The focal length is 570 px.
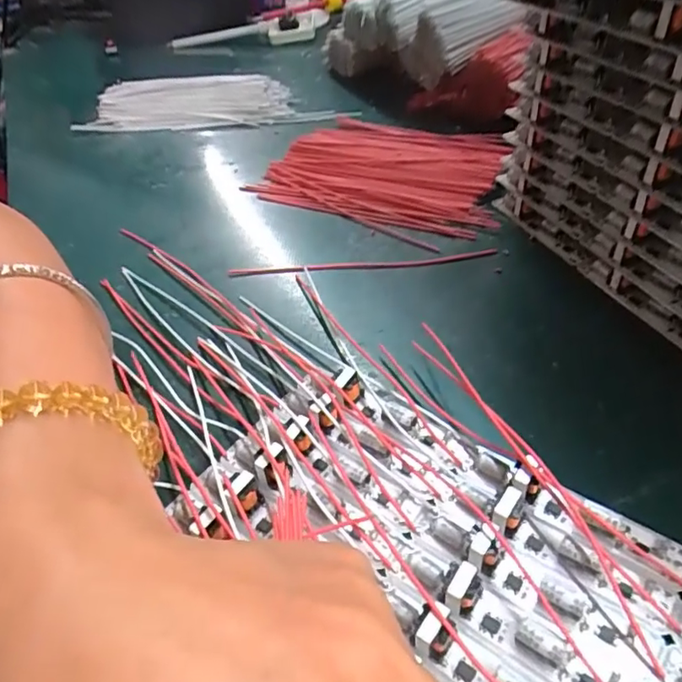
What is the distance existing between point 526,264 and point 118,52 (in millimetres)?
584

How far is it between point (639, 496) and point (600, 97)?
0.541 ft

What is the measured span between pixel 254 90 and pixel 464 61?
185mm

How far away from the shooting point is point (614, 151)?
0.247m

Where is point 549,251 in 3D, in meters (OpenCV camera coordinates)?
(0.109, -0.047, 0.296)

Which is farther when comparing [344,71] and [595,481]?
[344,71]

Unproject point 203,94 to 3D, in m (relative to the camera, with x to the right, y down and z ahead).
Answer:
(-0.122, -0.220, 0.506)

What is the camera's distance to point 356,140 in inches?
15.72

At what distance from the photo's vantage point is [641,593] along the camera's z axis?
0.549 ft

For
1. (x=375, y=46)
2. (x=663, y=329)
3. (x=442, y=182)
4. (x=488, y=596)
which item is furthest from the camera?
(x=375, y=46)

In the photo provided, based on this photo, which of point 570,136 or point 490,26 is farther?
point 490,26

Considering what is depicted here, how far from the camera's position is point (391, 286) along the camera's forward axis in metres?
0.291

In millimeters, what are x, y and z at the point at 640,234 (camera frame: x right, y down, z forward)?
(129, -46, 245)

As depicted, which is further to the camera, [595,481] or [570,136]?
[570,136]

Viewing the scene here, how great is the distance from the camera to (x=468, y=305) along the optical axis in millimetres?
274

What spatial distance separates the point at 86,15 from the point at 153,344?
66.8 centimetres

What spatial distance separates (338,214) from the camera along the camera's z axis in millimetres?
348

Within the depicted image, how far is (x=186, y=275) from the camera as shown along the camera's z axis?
0.313 meters

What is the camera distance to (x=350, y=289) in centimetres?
29.4

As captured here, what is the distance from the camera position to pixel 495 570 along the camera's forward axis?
6.90 inches

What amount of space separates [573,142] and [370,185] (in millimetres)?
132

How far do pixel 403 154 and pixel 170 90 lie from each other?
0.883 ft

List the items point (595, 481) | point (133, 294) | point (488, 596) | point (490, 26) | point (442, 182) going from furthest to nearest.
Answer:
point (490, 26) > point (442, 182) > point (133, 294) > point (595, 481) > point (488, 596)
